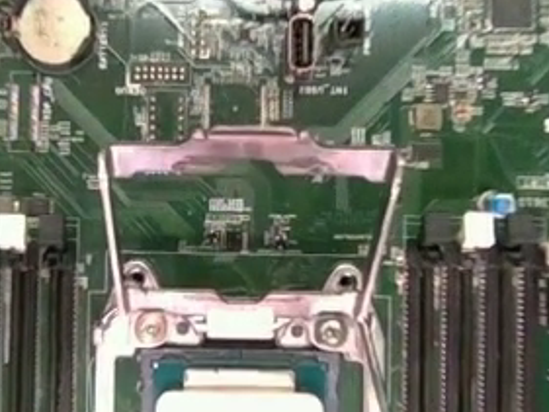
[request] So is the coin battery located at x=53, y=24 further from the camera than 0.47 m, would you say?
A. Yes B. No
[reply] B
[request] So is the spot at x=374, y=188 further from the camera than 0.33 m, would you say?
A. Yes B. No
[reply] B
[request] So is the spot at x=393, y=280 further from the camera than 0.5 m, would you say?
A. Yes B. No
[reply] B
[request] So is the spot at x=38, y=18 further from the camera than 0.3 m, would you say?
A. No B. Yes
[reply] A
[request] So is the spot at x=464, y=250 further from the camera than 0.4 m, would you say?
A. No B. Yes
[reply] A
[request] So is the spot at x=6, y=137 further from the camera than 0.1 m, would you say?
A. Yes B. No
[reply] A
